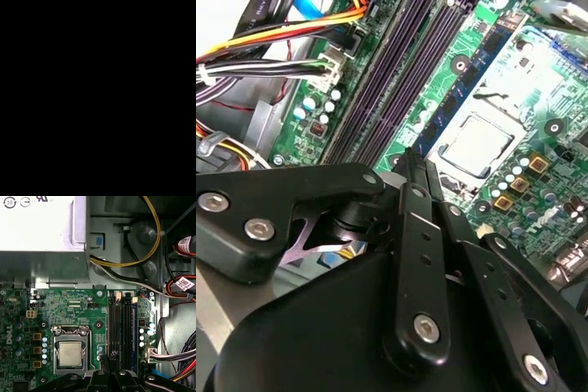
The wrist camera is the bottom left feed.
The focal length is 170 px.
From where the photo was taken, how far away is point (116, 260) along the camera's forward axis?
24.3 centimetres

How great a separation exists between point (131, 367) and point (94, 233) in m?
0.195

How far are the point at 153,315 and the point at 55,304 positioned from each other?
13.8 cm

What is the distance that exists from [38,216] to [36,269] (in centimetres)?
6.1

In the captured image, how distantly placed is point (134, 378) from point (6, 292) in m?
0.201

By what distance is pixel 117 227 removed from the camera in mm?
246

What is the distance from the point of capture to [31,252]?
0.090m

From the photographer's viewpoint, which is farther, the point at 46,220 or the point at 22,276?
the point at 22,276

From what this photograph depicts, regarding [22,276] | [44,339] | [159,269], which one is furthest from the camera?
[159,269]

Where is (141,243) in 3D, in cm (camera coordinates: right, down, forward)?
(6.5, -7.5, 24.6)

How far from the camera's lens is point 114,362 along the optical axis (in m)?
0.133

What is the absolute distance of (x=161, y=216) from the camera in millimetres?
238

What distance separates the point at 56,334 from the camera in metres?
0.223

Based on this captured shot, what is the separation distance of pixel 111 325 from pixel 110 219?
6.12 inches

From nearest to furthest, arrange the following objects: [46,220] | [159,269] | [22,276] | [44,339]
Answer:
[46,220], [22,276], [44,339], [159,269]

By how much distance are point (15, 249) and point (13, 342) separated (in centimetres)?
17.8

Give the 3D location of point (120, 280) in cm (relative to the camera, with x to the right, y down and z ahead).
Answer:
(3.1, -1.9, 22.8)

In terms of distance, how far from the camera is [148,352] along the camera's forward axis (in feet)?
0.671

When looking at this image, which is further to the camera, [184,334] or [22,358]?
[184,334]

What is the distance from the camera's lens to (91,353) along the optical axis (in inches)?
8.85

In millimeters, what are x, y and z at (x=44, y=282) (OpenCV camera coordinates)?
(-74, -16, 228)

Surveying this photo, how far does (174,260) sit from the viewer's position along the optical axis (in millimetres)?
239

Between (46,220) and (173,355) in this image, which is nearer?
(46,220)
